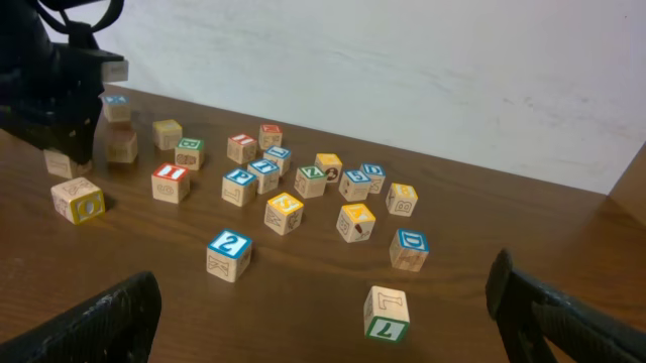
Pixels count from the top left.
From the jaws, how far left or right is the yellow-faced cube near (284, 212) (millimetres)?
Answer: left: 39mm
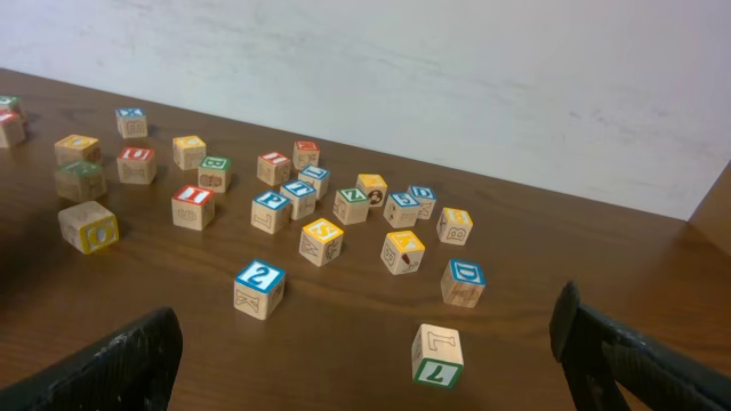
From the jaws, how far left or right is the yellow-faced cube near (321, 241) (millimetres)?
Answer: left: 39mm
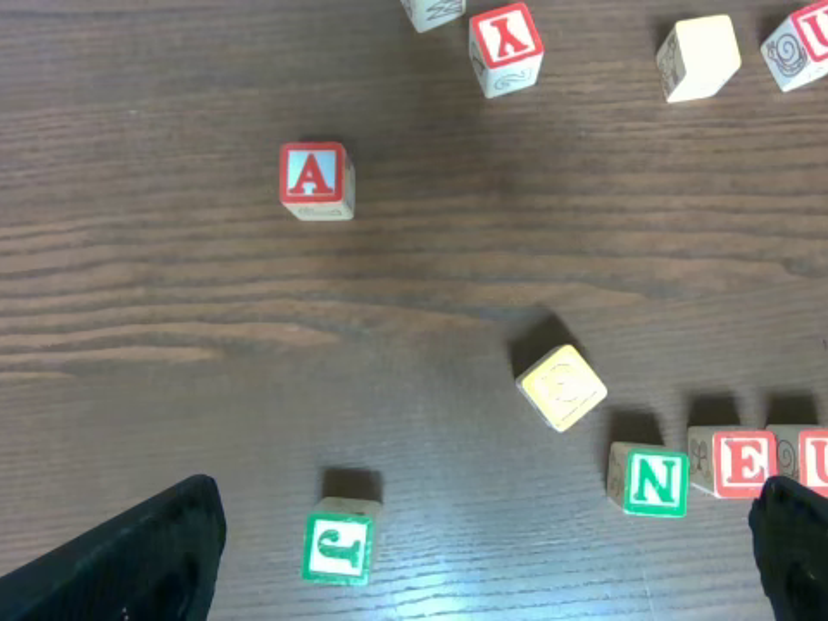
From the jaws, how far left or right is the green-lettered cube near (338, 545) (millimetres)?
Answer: left: 64mm
